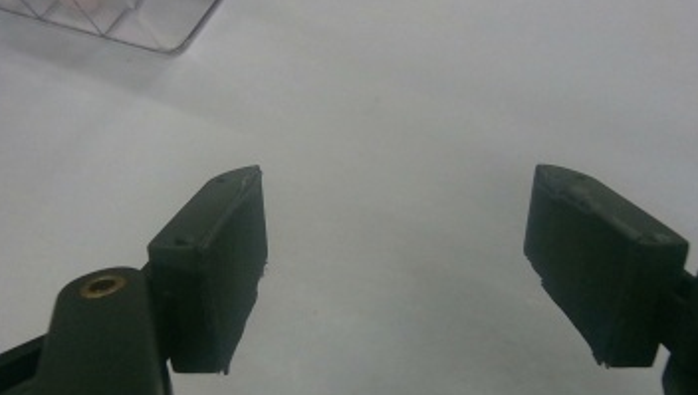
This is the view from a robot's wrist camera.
distance between the white table at column 423, row 80 and point column 137, row 276 ... 13.8 cm
distance between point column 449, row 128 and point column 238, row 276 ... 10.8 cm
distance between point column 56, row 20 and point column 605, row 201 ... 25.3 cm
distance between point column 121, row 62 and point column 351, row 235 ... 14.1 cm
nearer the camera, the white table at column 423, row 80 or point column 56, row 20 ... The white table at column 423, row 80
depth to point column 605, row 201 ... 7.4 cm
which farther point column 121, row 62 or point column 351, row 235 ... Point column 121, row 62
far object point column 137, row 276 vs point column 449, row 128 ... Point column 449, row 128
